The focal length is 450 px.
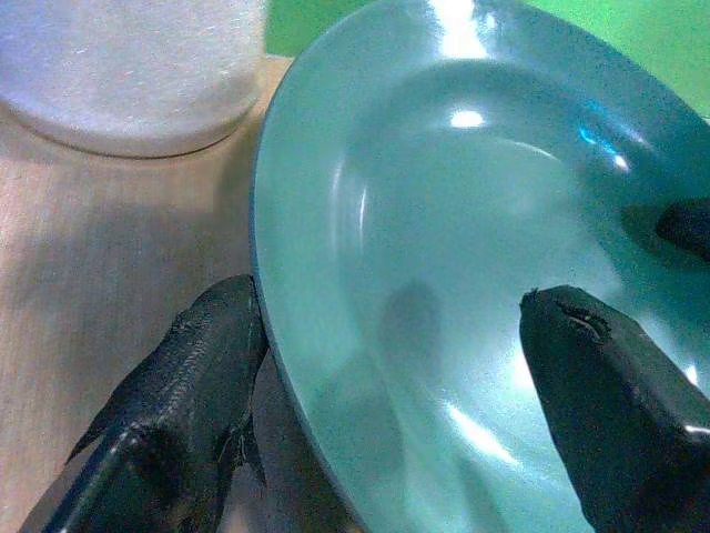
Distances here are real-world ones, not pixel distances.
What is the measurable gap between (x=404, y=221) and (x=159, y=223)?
7.8cm

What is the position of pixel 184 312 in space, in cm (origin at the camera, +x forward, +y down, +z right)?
(8.1, 0.8, -3.1)

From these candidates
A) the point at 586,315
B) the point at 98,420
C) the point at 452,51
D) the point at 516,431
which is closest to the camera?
the point at 98,420

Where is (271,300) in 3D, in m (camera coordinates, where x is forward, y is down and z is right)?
(0.090, 0.007, -0.017)

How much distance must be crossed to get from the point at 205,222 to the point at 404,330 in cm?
7.5

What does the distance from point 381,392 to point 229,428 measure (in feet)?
0.129

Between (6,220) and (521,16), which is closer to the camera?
(6,220)

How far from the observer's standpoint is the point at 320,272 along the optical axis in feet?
0.353

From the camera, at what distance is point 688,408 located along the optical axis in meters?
0.061

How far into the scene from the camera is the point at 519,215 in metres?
0.164

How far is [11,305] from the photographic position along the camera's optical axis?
0.373 feet

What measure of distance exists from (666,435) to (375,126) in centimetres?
11.3

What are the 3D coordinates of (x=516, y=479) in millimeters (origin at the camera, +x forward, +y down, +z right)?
(108, 51, 38)

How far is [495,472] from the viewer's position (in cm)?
10.8

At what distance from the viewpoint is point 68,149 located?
0.495ft

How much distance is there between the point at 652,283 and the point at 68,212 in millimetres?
205

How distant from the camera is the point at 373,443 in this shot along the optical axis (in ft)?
0.302

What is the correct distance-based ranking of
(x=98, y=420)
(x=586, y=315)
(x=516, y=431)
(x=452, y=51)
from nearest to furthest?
(x=98, y=420), (x=586, y=315), (x=516, y=431), (x=452, y=51)

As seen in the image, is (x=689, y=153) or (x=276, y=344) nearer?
(x=276, y=344)

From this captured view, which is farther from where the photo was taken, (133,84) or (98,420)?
(133,84)

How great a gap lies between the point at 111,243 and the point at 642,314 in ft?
0.586

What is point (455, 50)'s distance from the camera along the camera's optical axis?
0.162 m

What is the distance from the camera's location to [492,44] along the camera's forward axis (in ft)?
0.549
